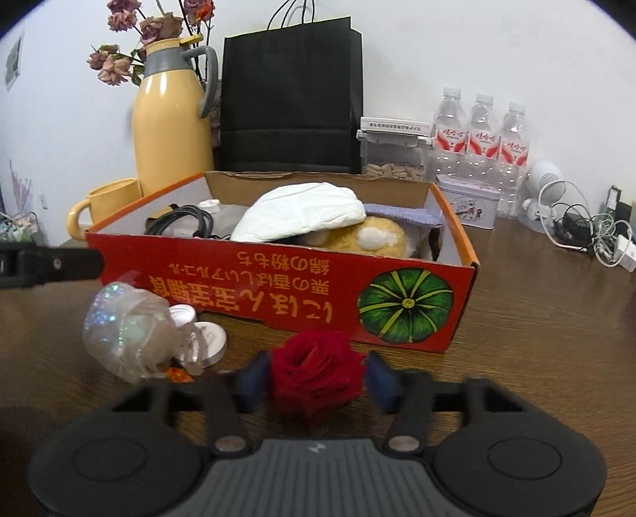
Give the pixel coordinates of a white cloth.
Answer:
[302, 217]

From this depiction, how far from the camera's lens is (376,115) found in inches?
19.20

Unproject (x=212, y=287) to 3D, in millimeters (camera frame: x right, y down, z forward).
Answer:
(-76, 0, 203)

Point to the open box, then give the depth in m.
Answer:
(247,275), 0.188 m

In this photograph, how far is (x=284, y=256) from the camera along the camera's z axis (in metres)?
0.174

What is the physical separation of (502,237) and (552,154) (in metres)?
0.256

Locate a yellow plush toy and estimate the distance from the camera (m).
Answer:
(370, 237), 0.228 m

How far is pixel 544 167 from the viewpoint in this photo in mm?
380

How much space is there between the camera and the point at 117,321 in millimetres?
131

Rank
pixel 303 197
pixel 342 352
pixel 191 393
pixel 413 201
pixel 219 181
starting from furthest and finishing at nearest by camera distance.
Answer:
pixel 219 181 > pixel 413 201 > pixel 303 197 > pixel 342 352 > pixel 191 393

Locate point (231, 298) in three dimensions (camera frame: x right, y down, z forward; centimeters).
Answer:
(-6.1, 0.8, 20.4)

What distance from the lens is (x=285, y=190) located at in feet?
0.860

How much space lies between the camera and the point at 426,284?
162 mm

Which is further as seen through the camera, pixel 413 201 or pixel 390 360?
pixel 413 201

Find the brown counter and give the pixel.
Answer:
(537, 318)

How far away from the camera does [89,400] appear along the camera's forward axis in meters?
0.143

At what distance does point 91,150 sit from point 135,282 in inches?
37.41

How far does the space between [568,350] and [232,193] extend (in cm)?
44.7

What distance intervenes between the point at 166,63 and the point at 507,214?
0.652 metres

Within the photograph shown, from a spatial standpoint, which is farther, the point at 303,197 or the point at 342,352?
the point at 303,197

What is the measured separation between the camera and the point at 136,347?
132 mm
